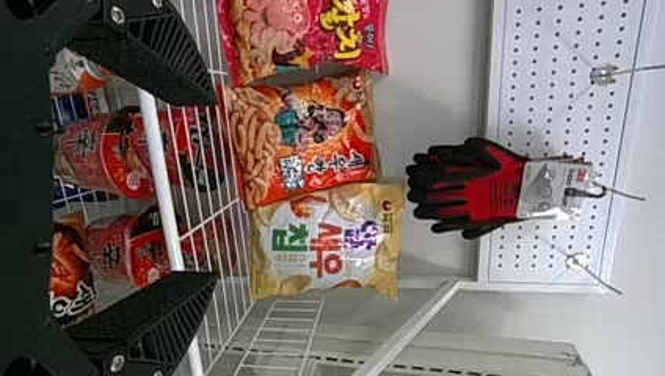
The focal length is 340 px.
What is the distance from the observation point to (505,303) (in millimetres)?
589

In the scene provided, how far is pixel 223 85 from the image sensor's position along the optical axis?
44.0cm

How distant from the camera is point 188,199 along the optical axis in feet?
1.812

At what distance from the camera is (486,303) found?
0.593 meters

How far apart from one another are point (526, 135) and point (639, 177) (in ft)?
0.612

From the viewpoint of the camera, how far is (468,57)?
19.48 inches

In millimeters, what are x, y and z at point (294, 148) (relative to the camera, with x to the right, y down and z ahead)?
(-59, -52, 462)

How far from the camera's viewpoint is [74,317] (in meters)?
0.459

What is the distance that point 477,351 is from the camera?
0.523 m

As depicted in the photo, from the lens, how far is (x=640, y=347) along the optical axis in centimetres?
57.4

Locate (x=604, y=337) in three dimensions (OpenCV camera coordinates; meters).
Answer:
(0.458, 0.260, 0.579)

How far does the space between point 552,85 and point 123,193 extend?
2.061 feet

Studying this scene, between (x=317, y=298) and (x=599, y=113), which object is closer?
(x=599, y=113)

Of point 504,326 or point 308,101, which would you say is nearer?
point 308,101

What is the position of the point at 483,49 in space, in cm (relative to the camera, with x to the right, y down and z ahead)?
(21.1, -19.9, 49.0)

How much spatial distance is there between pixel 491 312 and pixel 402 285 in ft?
0.556

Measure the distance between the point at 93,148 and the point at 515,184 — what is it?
1.832 feet

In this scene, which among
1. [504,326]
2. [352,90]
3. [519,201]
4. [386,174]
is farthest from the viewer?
[504,326]

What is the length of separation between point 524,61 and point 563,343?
437 millimetres

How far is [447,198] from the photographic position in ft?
1.444

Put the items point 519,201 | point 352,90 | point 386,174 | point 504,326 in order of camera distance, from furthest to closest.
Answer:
point 504,326 > point 386,174 > point 352,90 > point 519,201

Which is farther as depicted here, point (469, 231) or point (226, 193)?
point (226, 193)

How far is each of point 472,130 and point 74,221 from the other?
58.4 cm
